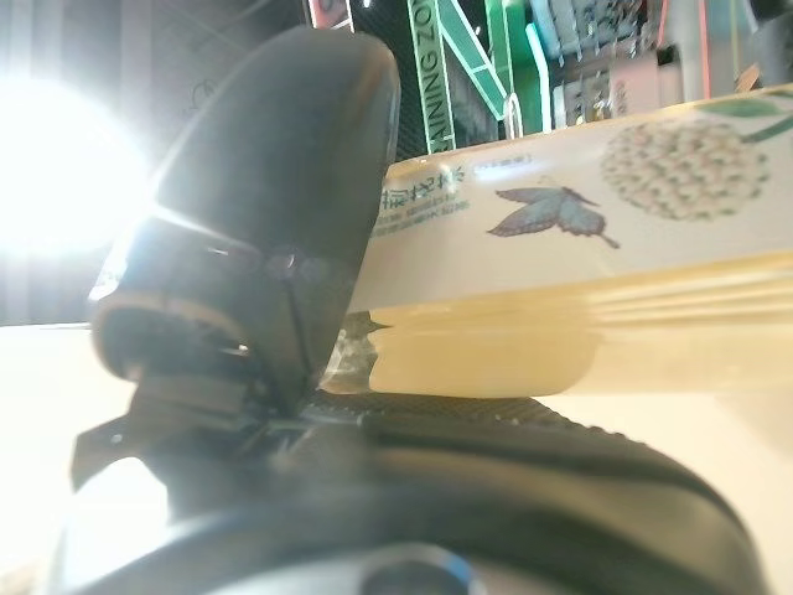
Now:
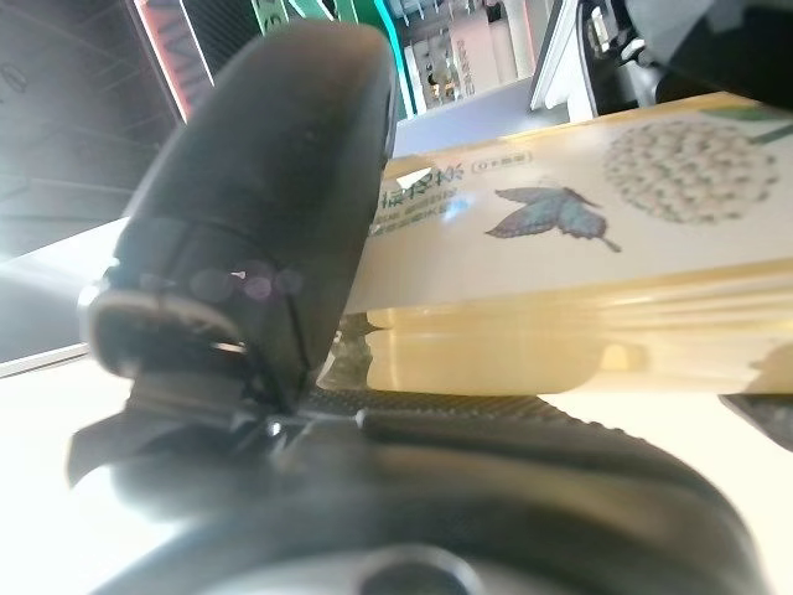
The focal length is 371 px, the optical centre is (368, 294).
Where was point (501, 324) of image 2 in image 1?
moved
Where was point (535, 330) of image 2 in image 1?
moved
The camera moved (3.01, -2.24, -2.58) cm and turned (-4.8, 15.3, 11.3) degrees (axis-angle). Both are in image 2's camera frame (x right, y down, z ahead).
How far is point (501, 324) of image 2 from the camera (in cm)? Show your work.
Match in image 1: it moved, so can't triangulate
Estimated depth ≈ 7.9 cm
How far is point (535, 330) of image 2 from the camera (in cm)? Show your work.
Match in image 1: it moved, so can't triangulate
Estimated depth ≈ 7.8 cm
